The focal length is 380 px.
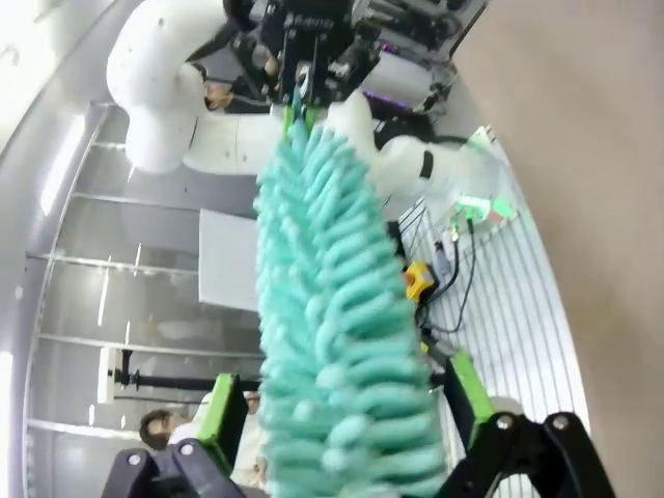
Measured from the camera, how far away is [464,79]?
2.152 ft

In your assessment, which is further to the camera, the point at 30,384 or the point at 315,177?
the point at 30,384

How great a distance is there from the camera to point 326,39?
269mm

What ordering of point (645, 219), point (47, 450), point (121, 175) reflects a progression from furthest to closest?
1. point (121, 175)
2. point (47, 450)
3. point (645, 219)

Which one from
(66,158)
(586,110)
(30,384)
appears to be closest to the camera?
(586,110)

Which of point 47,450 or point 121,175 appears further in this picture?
point 121,175

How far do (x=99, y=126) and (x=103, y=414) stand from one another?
8.458 feet

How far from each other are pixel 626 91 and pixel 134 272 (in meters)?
2.904

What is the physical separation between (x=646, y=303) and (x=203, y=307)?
2704mm

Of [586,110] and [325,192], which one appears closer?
[325,192]

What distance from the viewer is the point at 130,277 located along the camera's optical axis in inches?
98.55

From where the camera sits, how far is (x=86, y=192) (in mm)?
2631

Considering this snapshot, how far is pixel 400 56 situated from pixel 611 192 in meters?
1.914

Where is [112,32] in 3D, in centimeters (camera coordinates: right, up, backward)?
(-216.3, 220.8, -273.7)

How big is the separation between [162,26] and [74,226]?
109.51 inches

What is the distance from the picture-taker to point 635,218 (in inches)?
13.27

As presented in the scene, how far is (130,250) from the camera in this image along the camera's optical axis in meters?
2.611

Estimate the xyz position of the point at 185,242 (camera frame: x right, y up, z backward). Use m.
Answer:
(-1.197, 0.121, -2.876)

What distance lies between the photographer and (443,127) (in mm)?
1992

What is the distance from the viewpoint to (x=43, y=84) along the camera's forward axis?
1681mm

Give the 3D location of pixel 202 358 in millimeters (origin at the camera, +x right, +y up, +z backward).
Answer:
(-912, -713, -2455)

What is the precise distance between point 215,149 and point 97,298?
235.0 centimetres

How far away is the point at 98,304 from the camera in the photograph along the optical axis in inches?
89.77
